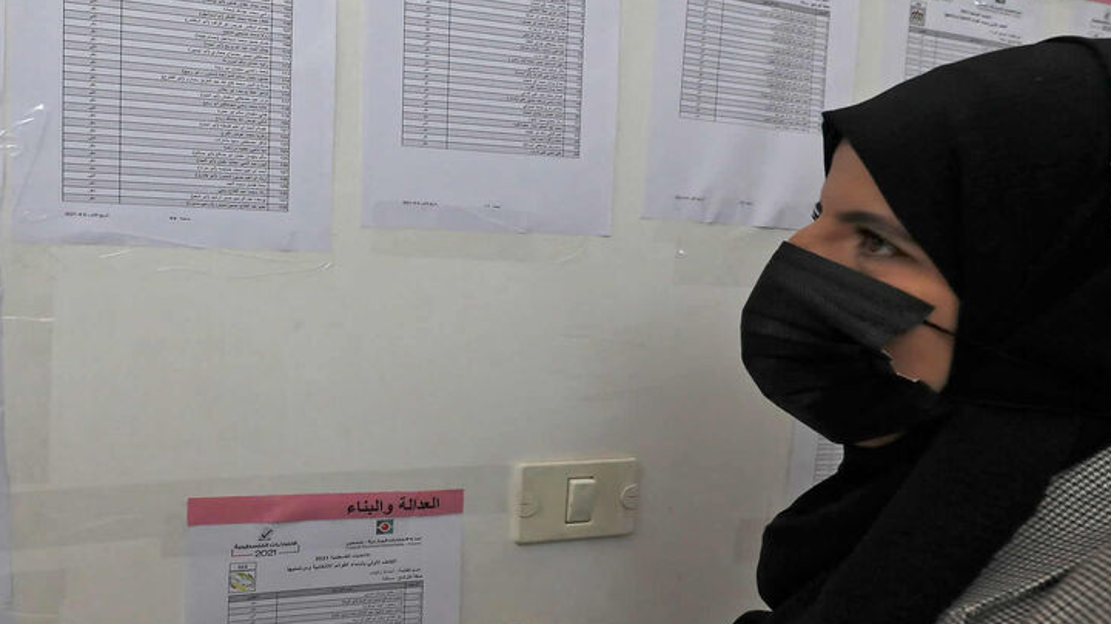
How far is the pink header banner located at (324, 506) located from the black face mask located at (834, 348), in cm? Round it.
Around 36 centimetres.
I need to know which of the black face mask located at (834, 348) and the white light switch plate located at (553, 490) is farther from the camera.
The white light switch plate, by depth.
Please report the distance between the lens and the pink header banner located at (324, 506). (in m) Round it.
Roughly 0.80 metres from the viewpoint.
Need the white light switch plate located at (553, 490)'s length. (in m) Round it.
It's about 0.10 metres long.
